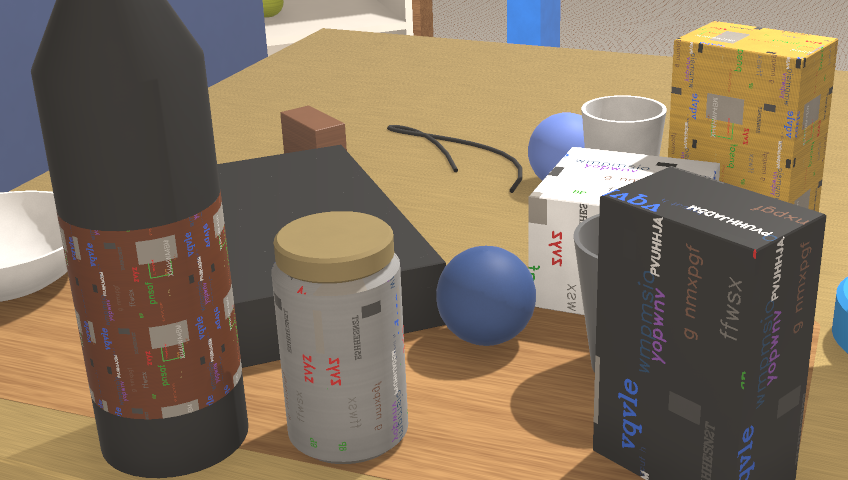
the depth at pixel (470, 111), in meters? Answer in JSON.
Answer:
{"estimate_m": 1.234}
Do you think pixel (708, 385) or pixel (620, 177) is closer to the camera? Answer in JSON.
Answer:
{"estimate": "pixel (708, 385)"}
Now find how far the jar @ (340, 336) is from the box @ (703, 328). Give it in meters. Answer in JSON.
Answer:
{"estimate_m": 0.191}
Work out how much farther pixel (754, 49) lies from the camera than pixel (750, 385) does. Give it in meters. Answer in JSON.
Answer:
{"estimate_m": 0.228}
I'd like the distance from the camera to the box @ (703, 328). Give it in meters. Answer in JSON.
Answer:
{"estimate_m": 0.581}
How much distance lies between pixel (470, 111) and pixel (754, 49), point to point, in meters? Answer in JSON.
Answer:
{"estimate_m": 0.465}
